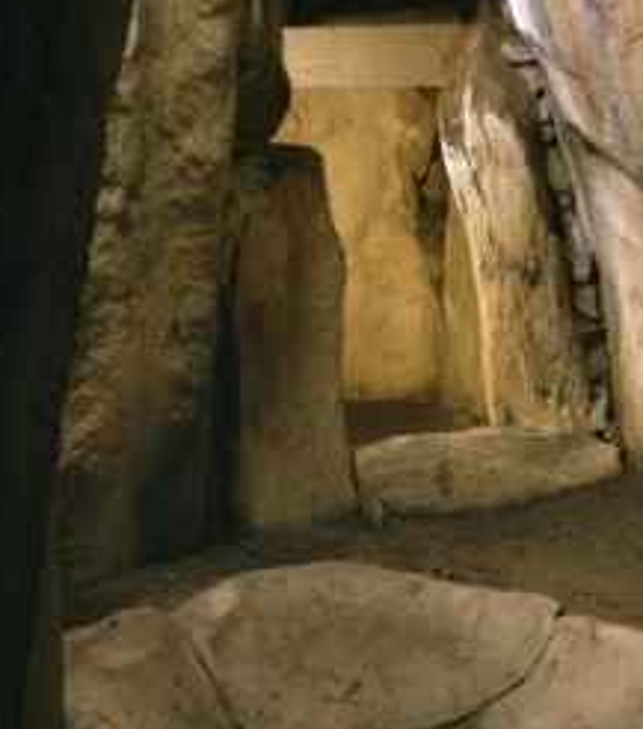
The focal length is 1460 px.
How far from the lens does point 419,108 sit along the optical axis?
10.1 metres

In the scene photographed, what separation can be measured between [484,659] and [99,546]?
36.5 inches

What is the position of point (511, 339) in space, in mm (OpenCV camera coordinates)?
(776, -102, 5945)

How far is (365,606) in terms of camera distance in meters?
3.47

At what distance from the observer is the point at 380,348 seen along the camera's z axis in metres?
10.2

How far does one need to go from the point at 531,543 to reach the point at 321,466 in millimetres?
641

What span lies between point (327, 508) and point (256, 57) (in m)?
1.30

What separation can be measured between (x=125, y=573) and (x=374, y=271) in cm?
678

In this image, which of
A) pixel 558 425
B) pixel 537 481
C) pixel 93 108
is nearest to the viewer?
pixel 93 108

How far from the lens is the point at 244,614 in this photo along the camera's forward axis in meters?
3.34

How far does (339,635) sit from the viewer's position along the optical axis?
341cm

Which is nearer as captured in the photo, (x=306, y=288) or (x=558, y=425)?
(x=306, y=288)

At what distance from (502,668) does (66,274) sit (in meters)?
2.22

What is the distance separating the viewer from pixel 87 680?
2882 millimetres

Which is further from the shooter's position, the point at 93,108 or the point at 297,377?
the point at 297,377

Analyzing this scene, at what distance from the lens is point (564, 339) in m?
5.47

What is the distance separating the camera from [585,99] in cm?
450

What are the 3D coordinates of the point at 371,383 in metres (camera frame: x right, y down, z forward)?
(0.36, 0.13, 10.22)

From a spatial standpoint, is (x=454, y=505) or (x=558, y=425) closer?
(x=454, y=505)

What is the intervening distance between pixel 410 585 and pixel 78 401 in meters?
0.88

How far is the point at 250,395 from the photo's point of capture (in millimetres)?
3954

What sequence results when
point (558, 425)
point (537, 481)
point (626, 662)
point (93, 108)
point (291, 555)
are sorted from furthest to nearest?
1. point (558, 425)
2. point (537, 481)
3. point (291, 555)
4. point (626, 662)
5. point (93, 108)

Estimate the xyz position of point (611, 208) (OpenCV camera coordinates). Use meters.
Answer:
(0.94, -0.50, 4.67)
